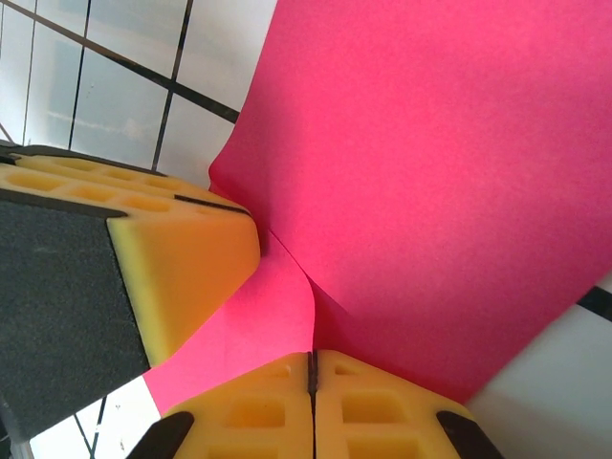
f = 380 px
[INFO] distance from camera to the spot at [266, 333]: 11.0 centimeters
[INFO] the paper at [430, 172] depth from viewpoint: 7.6 centimeters
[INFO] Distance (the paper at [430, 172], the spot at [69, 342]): 8.2 centimeters
